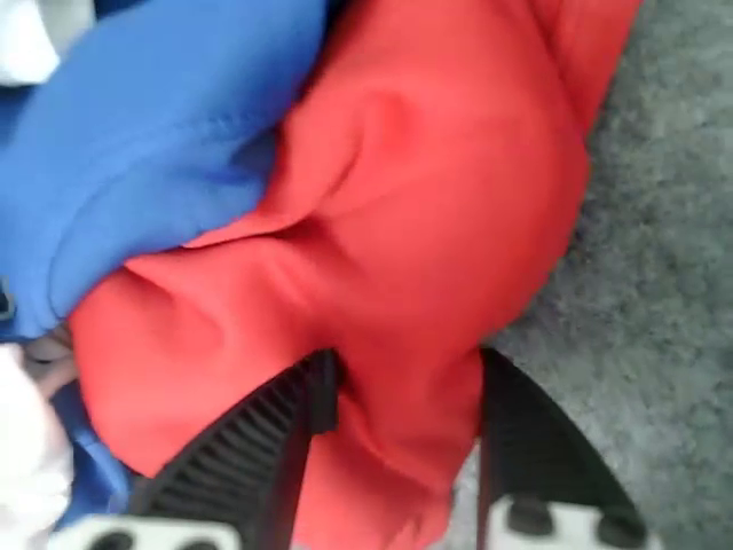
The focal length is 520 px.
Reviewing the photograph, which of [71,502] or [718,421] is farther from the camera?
[71,502]

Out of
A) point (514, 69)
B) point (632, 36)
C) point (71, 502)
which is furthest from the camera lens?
point (71, 502)

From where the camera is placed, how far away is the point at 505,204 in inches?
4.40

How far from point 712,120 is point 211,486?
0.452ft

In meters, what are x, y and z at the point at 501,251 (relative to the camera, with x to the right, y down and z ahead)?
(0.030, -0.005, 0.113)

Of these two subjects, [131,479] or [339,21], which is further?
[131,479]

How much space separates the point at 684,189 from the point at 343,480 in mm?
111

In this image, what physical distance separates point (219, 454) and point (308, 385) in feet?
0.091

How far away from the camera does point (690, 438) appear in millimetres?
133

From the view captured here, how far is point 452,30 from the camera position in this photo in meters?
0.106

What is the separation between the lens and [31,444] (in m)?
0.149

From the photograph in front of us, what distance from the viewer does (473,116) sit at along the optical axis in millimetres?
108

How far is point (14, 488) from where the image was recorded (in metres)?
0.153

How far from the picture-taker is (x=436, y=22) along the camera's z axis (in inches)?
4.19

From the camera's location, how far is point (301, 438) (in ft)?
0.356

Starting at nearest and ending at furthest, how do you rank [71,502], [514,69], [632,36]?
[514,69] → [632,36] → [71,502]

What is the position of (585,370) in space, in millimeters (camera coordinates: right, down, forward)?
(59, 25, 139)

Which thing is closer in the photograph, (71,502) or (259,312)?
(259,312)

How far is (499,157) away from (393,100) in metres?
0.026

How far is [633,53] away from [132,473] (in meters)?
0.194

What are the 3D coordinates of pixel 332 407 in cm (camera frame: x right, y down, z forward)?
(-0.7, 3.0, 11.9)

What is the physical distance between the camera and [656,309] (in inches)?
5.23

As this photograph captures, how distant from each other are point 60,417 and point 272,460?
0.106 meters
